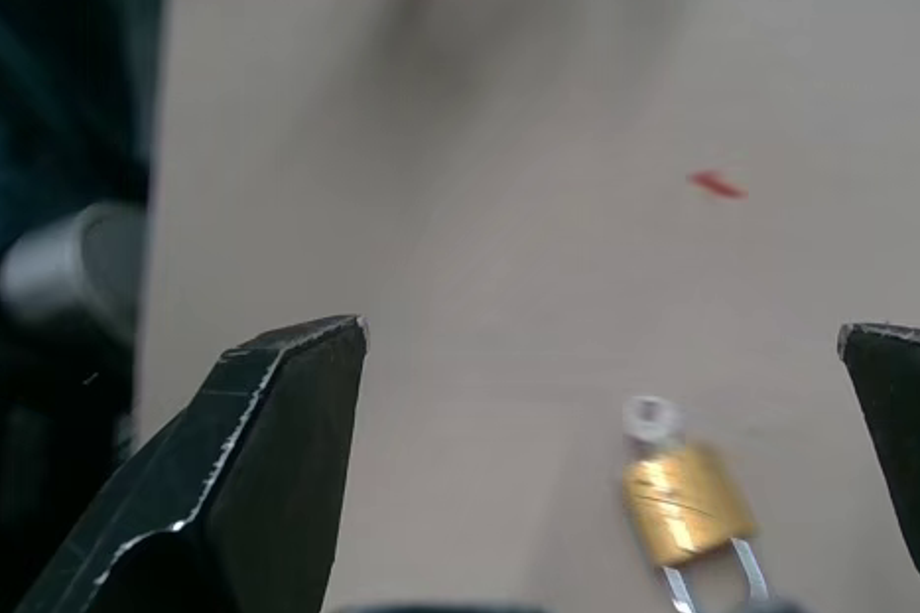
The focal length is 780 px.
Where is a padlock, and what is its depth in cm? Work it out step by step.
Position in the image: (688, 509)
Endpoints: (639, 533), (736, 484)
Size in pixels = sqrt((736 - 639)**2 + (533 - 484)**2) = 109 px
Physical size ~ 2.5 cm
Depth = focal length * physical size / size in pixels = 780 * 2.5 / 109 = 17.9 cm
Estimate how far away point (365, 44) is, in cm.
26.4
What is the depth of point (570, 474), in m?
0.186
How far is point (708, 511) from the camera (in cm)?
17.3
